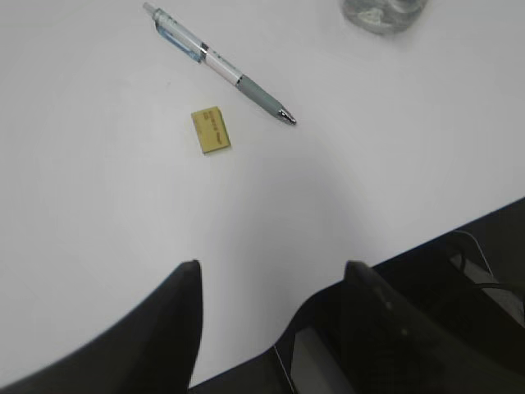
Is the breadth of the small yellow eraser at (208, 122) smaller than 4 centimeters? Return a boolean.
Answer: true
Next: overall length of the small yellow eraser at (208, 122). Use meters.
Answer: 0.031 meters
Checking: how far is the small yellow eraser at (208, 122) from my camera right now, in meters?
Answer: 0.306 meters
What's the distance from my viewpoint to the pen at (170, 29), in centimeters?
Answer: 31.0 centimeters
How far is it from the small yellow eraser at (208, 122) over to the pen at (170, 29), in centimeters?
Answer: 7.8 centimeters
